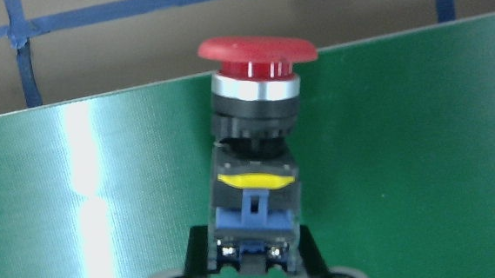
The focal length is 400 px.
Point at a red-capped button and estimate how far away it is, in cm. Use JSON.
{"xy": [264, 58], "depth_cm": 12.6}
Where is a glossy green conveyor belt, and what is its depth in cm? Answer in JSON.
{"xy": [69, 199], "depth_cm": 17.5}
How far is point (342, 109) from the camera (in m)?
0.165
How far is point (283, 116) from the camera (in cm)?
12.9
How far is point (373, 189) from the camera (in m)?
0.168
